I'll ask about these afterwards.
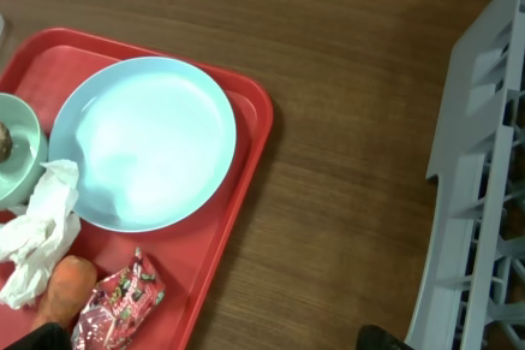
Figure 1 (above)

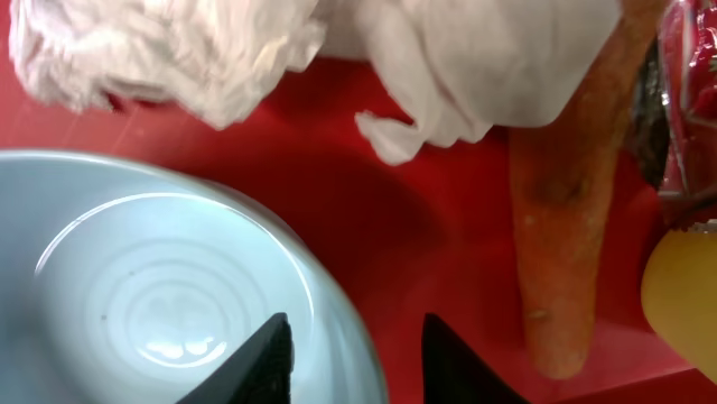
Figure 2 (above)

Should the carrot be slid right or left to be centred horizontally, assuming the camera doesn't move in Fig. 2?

left

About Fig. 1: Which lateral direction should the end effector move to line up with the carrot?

left

